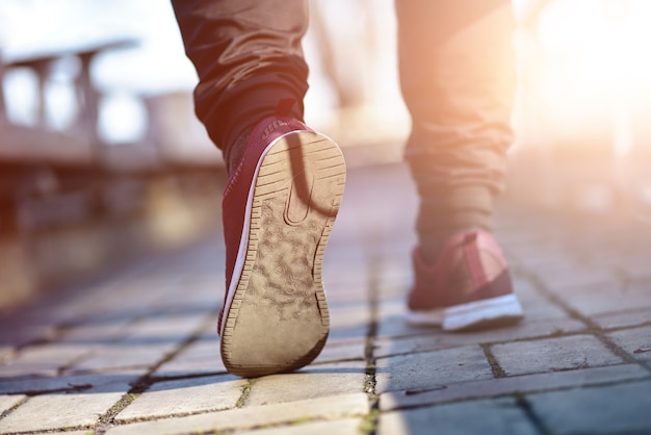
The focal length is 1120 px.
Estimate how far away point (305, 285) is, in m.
1.123
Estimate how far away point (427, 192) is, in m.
1.339
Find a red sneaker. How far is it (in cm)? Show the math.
Location: (278, 246)
Edges: (261, 375), (292, 100)
Span in pixels = √((292 - 261)² + (375 - 100)²) = 277 px
Real span ≈ 27.0 cm
Distance = focal length · real span / span in pixels = 1120 · 27.0 / 277 = 109.2 cm
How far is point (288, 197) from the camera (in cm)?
107.9
